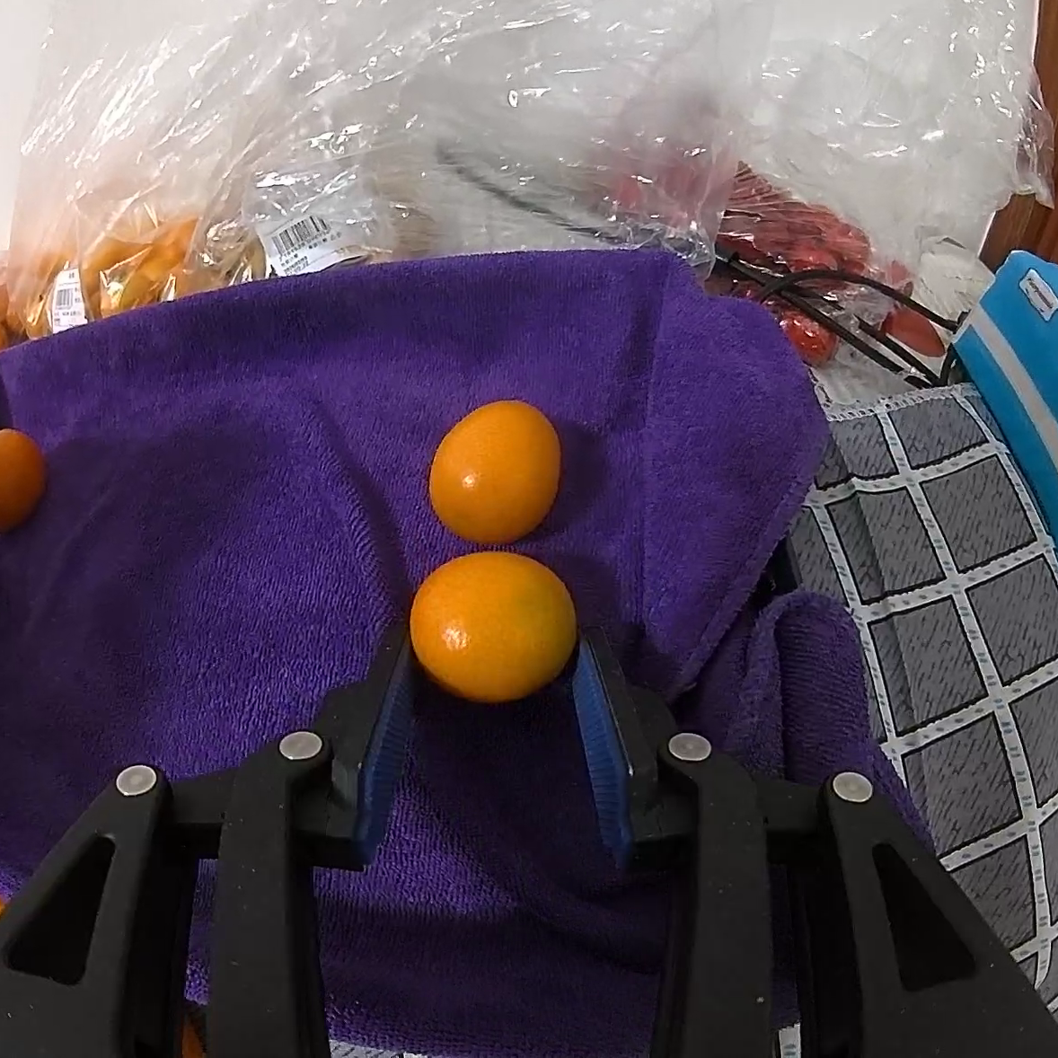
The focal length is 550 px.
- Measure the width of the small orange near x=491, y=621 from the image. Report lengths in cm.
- 3.3 centimeters
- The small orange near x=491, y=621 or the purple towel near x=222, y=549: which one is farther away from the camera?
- The purple towel
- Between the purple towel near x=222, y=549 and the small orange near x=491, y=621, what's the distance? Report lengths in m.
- 0.095 meters
